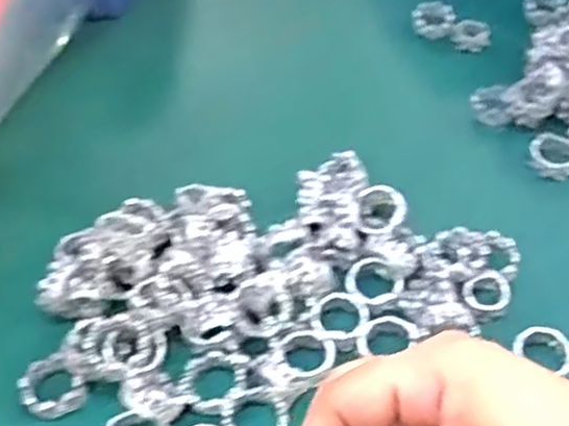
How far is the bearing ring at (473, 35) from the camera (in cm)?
52.2
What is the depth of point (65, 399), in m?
0.343
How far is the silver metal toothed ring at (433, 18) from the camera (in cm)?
53.3
